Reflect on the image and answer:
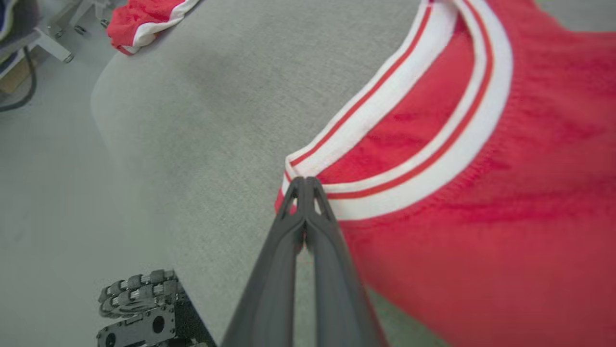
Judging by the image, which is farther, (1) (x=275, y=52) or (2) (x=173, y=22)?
(2) (x=173, y=22)

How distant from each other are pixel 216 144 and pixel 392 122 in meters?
0.137

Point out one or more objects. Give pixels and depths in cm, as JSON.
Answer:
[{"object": "garment", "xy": [457, 168], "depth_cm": 10.4}]

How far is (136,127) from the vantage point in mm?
247

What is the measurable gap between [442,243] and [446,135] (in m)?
0.049

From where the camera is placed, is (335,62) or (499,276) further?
(335,62)

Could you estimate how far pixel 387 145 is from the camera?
122mm

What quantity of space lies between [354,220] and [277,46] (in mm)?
172

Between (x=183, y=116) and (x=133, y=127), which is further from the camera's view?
(x=133, y=127)

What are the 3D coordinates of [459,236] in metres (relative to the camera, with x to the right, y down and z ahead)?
(0.062, 0.026, 0.094)

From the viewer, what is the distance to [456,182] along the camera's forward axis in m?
0.103

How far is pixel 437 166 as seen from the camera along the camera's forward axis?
107 mm

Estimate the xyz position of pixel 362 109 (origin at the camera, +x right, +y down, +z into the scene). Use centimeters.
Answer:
(3.0, -3.3, 12.6)

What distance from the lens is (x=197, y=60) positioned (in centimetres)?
24.8

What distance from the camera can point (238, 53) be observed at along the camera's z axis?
0.226 metres

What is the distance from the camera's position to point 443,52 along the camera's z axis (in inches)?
4.82

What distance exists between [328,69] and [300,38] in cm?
5.1

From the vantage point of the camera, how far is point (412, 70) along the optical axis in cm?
12.2
